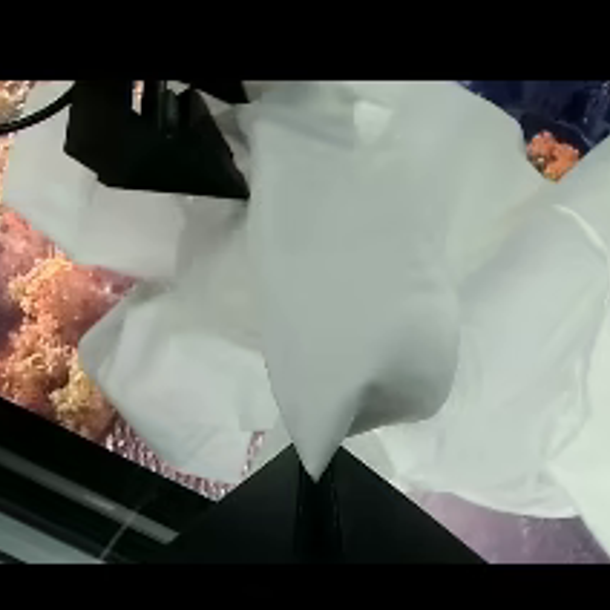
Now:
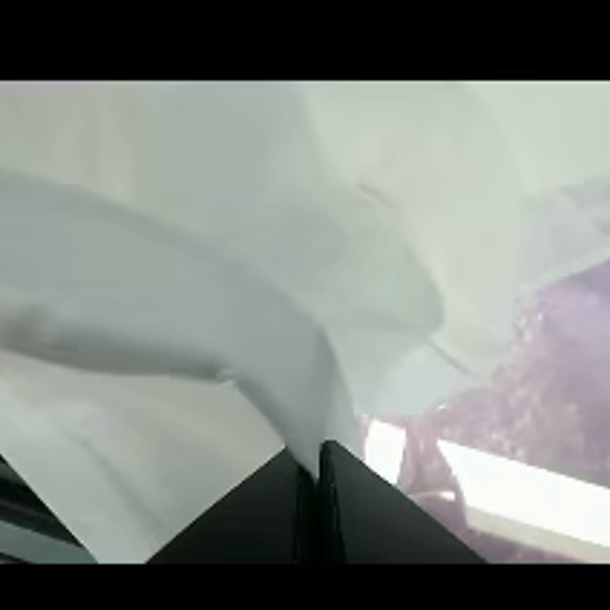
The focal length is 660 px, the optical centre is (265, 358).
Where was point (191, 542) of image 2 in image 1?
on the gripper
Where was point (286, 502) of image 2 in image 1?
on the gripper
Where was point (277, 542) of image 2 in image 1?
on the gripper
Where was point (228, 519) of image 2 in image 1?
on the gripper
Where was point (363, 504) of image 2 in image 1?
on the gripper
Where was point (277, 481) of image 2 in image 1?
on the gripper
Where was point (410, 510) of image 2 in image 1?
on the gripper
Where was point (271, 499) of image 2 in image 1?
on the gripper
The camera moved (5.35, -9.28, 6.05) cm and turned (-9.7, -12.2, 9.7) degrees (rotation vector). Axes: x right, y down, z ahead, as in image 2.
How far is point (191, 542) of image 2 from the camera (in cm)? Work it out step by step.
Match in image 1: it moves with the camera, so can't triangulate
Depth by eye: about 11.0 cm
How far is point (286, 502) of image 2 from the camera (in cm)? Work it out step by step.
Match in image 1: it moves with the camera, so can't triangulate
Depth by eye: about 12.9 cm
